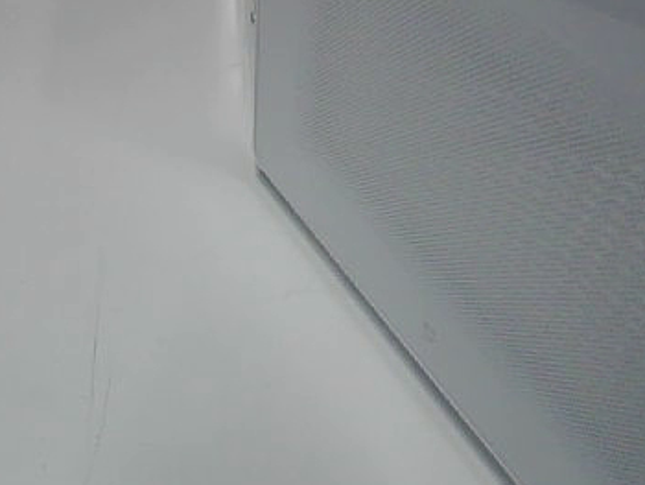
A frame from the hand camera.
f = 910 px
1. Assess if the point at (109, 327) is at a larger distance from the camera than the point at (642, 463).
yes
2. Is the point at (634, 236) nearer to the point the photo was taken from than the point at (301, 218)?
yes
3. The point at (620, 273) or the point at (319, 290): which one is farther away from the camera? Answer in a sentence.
Of the point at (620, 273) and the point at (319, 290), the camera is farther from the point at (319, 290).
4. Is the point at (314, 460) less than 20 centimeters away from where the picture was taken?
no
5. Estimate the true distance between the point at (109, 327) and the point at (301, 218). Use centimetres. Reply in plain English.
Straight-line distance, the point at (109, 327) to the point at (301, 218): 12.5 centimeters.
